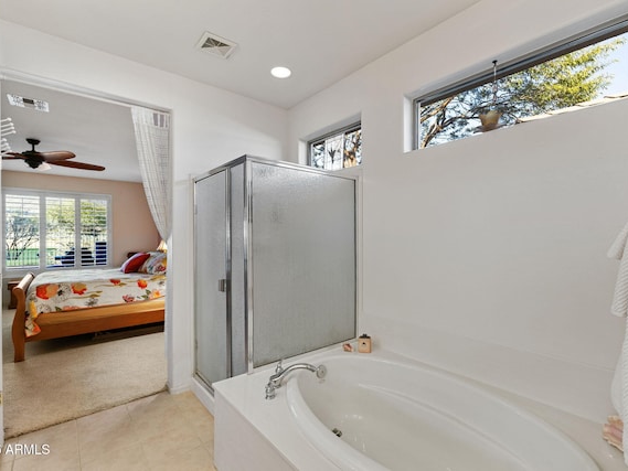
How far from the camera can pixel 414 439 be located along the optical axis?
5.97 feet

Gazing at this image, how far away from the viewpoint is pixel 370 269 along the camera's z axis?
2498 millimetres

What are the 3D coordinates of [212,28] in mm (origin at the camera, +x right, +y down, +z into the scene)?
(-638, -1308, 2100)

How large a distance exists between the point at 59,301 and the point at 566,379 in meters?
4.43

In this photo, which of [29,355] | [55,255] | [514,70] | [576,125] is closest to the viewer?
[576,125]

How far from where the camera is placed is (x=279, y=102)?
318cm

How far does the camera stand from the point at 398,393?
6.62ft

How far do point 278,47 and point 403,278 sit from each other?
1.82 m

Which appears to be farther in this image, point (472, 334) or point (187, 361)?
point (187, 361)

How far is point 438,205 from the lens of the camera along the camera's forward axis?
6.68 ft

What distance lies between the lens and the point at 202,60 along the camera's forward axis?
246 cm

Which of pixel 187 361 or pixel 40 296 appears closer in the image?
pixel 187 361

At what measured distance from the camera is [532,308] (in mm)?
1638

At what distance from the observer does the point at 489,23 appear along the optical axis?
180 cm

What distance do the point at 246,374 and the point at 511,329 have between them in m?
1.52

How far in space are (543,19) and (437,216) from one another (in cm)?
111

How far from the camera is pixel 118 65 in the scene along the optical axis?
7.98 feet

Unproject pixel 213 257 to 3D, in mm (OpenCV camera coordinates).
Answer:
(-738, 163, 2456)

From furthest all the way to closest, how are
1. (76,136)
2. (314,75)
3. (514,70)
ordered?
1. (76,136)
2. (314,75)
3. (514,70)

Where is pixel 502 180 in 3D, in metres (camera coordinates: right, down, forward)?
(1.02, -0.30, 1.75)

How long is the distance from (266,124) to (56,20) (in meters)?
1.63

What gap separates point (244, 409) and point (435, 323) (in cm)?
123

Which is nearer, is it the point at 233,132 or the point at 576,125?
the point at 576,125
